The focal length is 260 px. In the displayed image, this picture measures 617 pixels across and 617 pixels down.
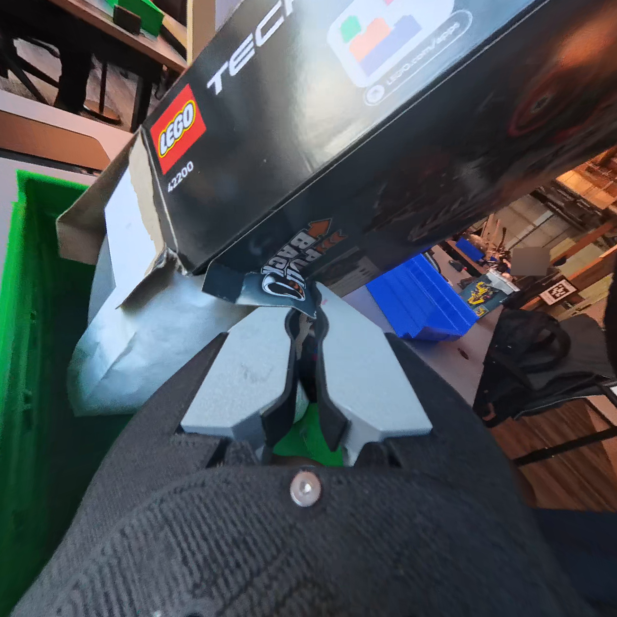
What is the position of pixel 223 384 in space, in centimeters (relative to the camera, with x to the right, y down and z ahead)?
(-2.5, 2.2, 7.6)

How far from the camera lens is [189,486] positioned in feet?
0.164

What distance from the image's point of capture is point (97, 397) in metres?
0.147

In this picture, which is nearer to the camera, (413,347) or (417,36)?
(417,36)

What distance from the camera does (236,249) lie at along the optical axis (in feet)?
0.334

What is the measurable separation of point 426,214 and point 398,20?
0.075m

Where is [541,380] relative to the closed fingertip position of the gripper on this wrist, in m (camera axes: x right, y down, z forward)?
(1.025, 0.333, 0.984)

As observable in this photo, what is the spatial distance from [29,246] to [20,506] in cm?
13.2

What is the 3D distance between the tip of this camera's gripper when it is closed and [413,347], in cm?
45.5

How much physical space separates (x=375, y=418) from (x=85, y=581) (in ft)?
0.195

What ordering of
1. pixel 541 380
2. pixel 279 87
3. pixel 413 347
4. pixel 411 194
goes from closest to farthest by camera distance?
pixel 279 87, pixel 411 194, pixel 413 347, pixel 541 380

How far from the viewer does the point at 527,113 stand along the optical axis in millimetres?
90

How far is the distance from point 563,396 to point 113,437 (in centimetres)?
154.6

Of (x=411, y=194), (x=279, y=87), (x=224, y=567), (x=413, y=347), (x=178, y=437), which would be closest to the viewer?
(x=224, y=567)

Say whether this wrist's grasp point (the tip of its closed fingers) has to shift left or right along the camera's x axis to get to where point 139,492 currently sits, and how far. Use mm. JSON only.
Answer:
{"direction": "left", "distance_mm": 34}

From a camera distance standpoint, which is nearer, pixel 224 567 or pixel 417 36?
pixel 224 567

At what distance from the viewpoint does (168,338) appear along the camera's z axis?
5.31 inches

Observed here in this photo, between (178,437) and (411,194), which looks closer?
(178,437)

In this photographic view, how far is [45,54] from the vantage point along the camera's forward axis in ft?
6.115

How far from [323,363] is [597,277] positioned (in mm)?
4209

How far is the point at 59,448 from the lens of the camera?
16.3 centimetres

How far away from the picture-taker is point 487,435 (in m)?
0.063

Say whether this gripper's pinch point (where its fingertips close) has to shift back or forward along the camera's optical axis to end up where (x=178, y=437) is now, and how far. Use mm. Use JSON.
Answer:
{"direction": "back", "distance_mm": 90}

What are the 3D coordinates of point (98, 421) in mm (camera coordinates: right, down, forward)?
(-148, 79, 182)

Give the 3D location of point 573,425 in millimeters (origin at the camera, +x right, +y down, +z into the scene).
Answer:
(3128, 1379, 3056)

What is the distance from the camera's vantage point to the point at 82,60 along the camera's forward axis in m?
1.418

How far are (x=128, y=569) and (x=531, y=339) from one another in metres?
1.499
